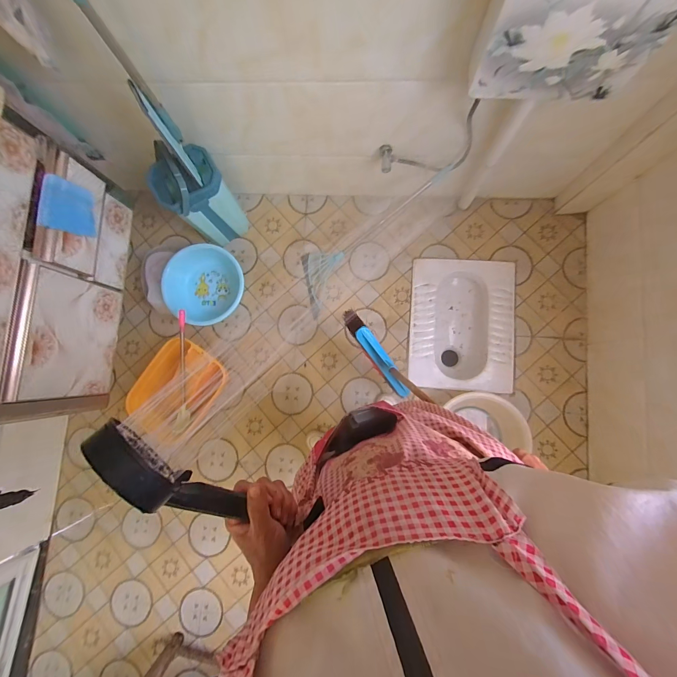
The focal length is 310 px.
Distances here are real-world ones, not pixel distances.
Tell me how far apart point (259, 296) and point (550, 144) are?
1.247 metres

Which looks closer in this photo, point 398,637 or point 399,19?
point 398,637

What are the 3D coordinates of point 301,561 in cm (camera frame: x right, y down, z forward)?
(-2.8, 17.0, 23.8)

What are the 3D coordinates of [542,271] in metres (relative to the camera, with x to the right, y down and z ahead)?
(0.877, -0.289, 1.337)

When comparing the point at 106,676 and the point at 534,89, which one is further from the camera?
the point at 106,676

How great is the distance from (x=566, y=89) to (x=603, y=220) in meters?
0.710

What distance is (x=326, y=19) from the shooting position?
2.340ft

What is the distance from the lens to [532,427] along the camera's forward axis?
4.264 ft

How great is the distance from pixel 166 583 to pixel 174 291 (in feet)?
4.045

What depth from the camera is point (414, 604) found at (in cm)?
18.5

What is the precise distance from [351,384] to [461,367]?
0.536 metres

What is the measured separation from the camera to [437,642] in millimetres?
166

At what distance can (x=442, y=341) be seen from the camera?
147.0 cm

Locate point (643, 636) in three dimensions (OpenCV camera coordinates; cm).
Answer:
(14.0, 13.7, 14.3)

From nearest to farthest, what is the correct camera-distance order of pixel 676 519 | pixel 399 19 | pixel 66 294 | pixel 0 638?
pixel 676 519 → pixel 399 19 → pixel 66 294 → pixel 0 638

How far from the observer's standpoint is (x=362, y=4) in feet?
2.193

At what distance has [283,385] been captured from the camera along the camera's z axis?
1361 millimetres

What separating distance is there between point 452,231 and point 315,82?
0.794 meters

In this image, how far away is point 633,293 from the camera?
1107 mm

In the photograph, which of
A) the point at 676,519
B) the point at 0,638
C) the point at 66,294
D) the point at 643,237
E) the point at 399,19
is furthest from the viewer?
the point at 0,638

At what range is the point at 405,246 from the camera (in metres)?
1.371

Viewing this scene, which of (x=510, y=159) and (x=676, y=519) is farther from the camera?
(x=510, y=159)

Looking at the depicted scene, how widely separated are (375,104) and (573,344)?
119.8cm
